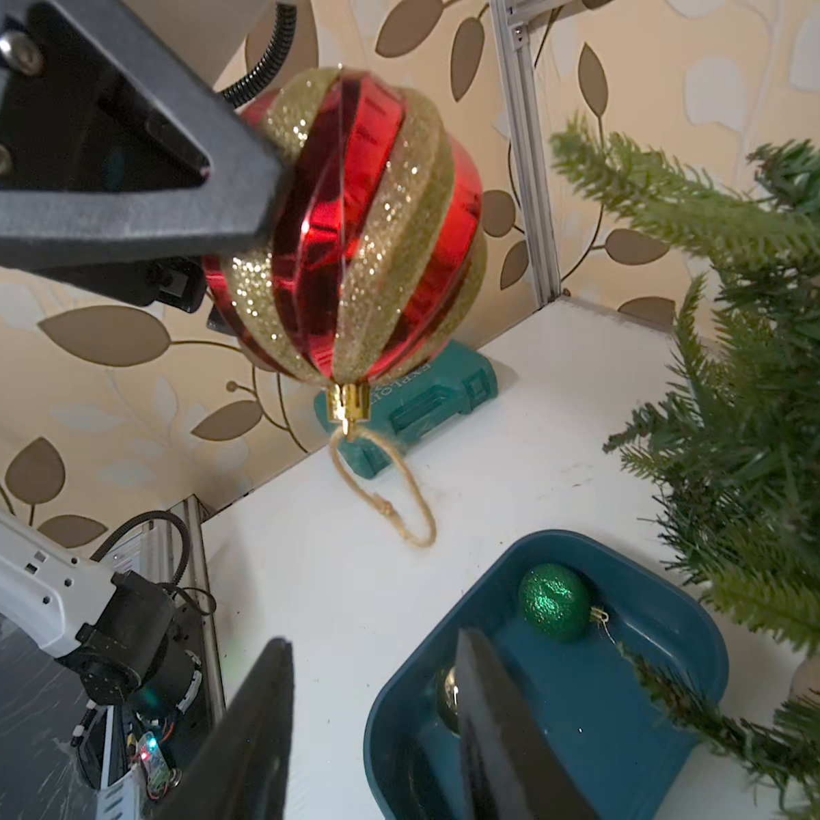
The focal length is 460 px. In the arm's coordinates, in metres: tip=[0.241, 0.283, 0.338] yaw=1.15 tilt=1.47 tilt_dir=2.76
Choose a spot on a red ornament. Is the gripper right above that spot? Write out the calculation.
Red ornament: at (359, 227)
Spot straight below the gripper: below the picture
Gap right in the picture ≈ 0.023 m
Gap up in the picture ≈ 0.039 m
Picture right, in the arm's axes = (cos(yaw), sin(yaw)) = (cos(1.15), sin(1.15)) = (0.408, 0.913)
Picture up, in the arm's axes = (-sin(yaw), cos(yaw)) = (-0.913, 0.408)
Move = gap right × picture right + gap up × picture up = 0.023 × (0.408, 0.913) + 0.039 × (-0.913, 0.408) = (-0.026, 0.037) m
Goal = tip + move = (0.241, 0.283) + (-0.026, 0.037) = (0.215, 0.320) m
Length of the move = √((-0.026)² + 0.037²) = 0.045 m
Lined up (within 0.02 m)? 0.045 ≥ 0.02, so no
